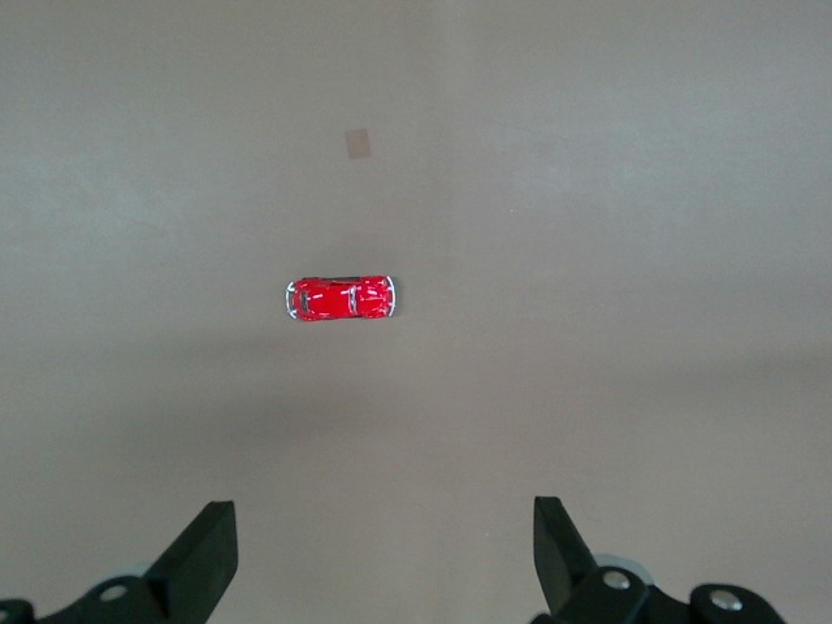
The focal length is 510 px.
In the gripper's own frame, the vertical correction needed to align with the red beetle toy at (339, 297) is 5.2 centimeters up.
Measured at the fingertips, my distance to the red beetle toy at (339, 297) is 37.7 centimeters.
